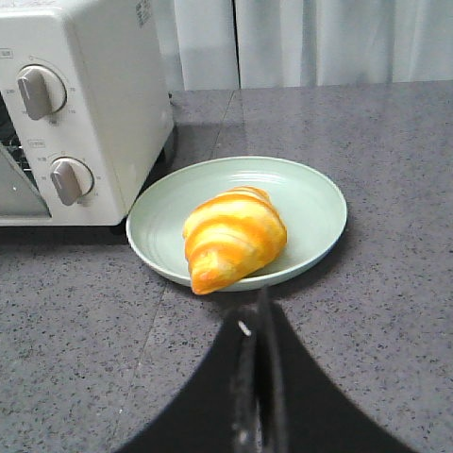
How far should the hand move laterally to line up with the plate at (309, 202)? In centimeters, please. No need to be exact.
Right 6 cm
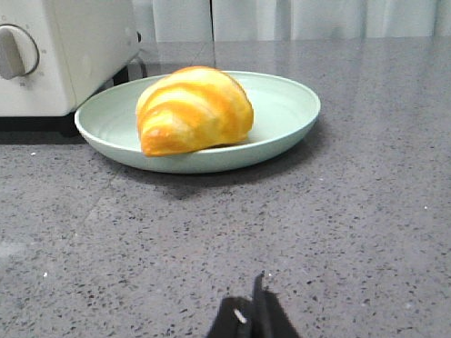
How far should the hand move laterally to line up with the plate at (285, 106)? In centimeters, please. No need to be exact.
Right 3 cm
